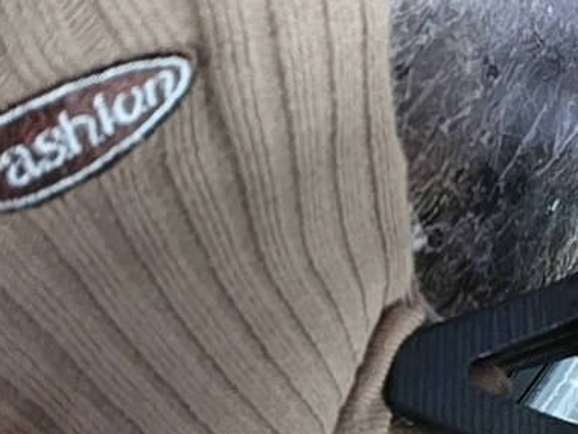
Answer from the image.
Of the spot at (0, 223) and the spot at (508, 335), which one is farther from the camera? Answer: The spot at (508, 335)
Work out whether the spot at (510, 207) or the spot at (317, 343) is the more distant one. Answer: The spot at (510, 207)
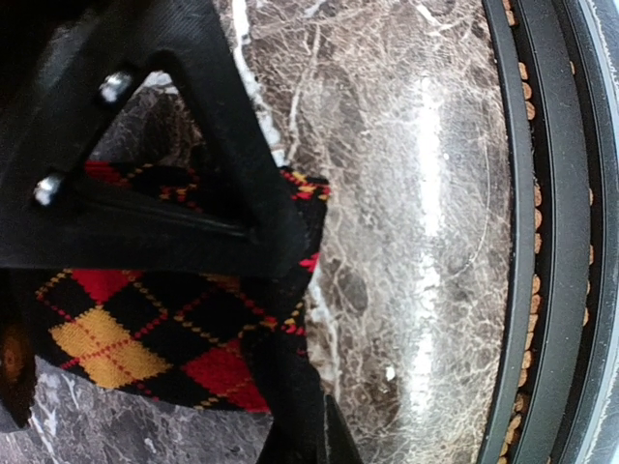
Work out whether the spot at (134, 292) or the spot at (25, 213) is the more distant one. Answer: The spot at (134, 292)
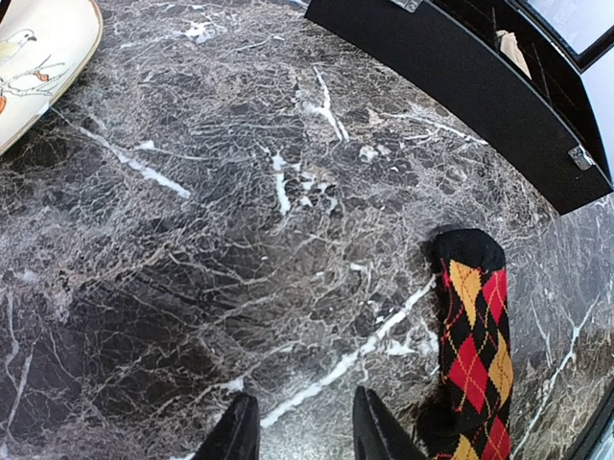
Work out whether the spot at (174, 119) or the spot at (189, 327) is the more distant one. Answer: The spot at (174, 119)
